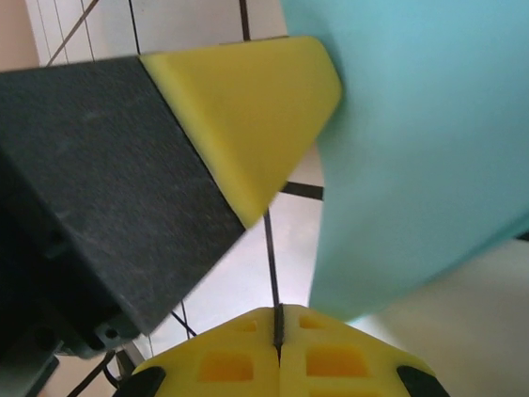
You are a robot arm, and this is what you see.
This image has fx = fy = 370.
finger alignment to the sheet @ (x=441, y=101): 30 mm to the right, 56 mm up
